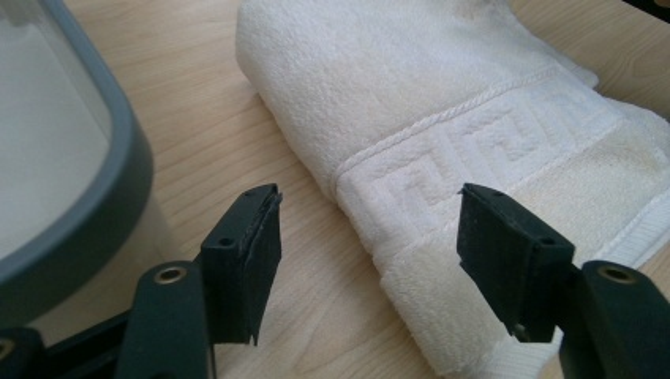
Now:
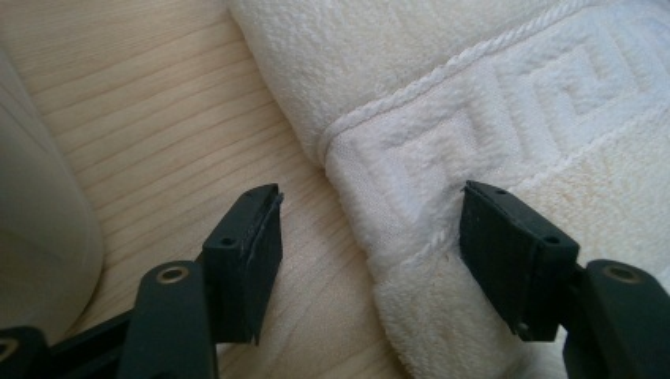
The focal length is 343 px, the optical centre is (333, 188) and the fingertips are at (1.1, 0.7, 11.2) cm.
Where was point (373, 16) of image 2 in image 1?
[359, 97]
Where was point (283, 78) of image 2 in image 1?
[303, 143]
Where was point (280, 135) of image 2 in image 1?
[302, 188]
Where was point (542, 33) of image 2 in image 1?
[477, 108]
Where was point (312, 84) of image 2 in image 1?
[321, 144]
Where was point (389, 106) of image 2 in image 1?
[373, 152]
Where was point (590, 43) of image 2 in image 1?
[513, 113]
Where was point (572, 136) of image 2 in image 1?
[508, 175]
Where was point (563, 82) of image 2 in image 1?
[496, 139]
